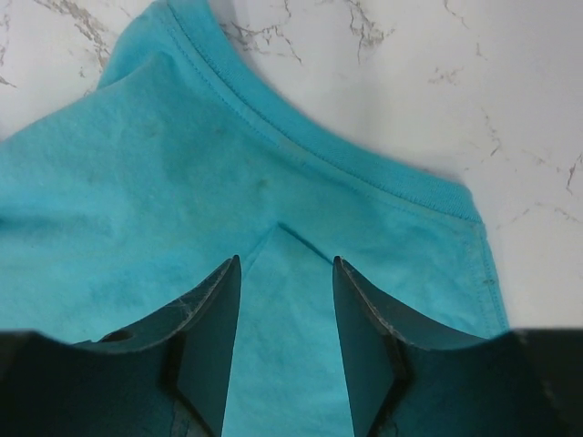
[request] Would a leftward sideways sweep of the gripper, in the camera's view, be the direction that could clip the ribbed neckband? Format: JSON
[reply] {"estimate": "no"}
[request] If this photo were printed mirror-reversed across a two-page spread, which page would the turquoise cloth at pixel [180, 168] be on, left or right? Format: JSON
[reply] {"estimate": "right"}
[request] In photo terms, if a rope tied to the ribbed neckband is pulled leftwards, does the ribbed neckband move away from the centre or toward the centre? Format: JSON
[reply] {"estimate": "toward the centre"}
